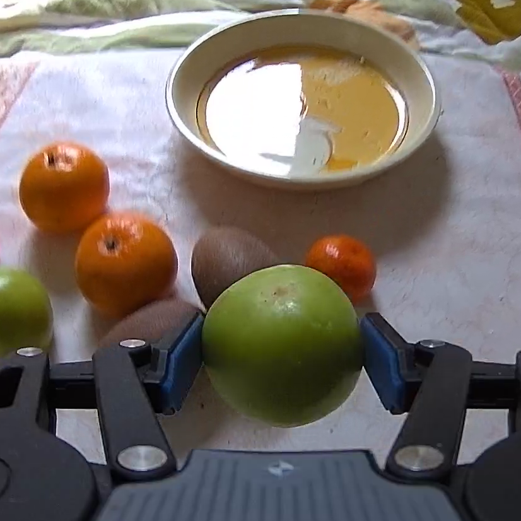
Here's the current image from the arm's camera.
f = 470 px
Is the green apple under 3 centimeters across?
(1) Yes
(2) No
(2) No
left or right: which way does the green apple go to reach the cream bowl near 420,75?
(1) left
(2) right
(2) right
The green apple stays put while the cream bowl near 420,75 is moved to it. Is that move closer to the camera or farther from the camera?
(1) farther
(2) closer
(2) closer
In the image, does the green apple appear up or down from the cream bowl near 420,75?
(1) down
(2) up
(1) down
